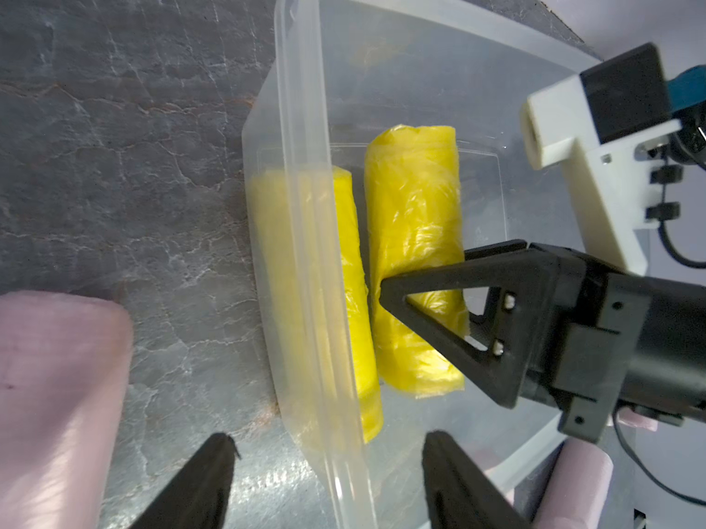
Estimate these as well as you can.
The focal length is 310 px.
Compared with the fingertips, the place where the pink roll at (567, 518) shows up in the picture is lower.
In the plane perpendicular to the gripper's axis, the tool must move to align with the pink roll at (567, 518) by 25.6 centimeters to the right and 27.2 centimeters down.
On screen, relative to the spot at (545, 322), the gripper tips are lower.
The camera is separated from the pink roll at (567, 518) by 32.3 centimeters.
